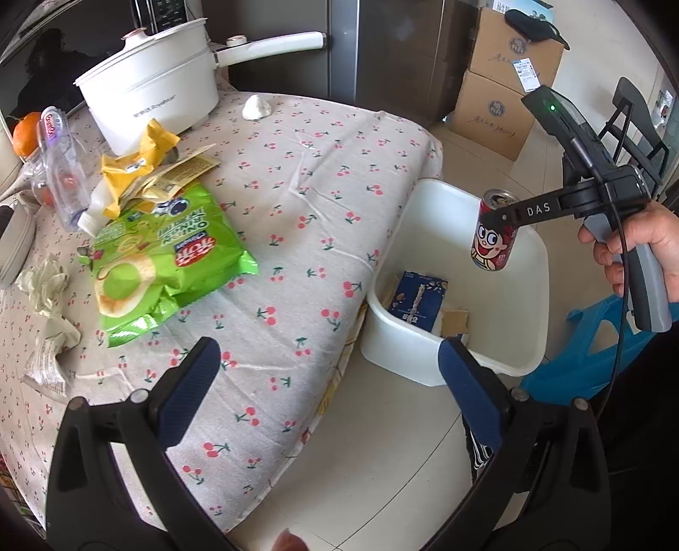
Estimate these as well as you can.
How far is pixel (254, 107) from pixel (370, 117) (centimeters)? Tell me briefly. About 16.4 centimeters apart.
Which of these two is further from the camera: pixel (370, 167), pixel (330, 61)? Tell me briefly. Probably pixel (330, 61).
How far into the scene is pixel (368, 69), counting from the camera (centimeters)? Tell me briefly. About 41.1 centimeters from the camera.
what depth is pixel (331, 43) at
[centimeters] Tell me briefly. Approximately 37.2 centimeters.
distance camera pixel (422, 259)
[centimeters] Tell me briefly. Close to 45.6 centimeters.
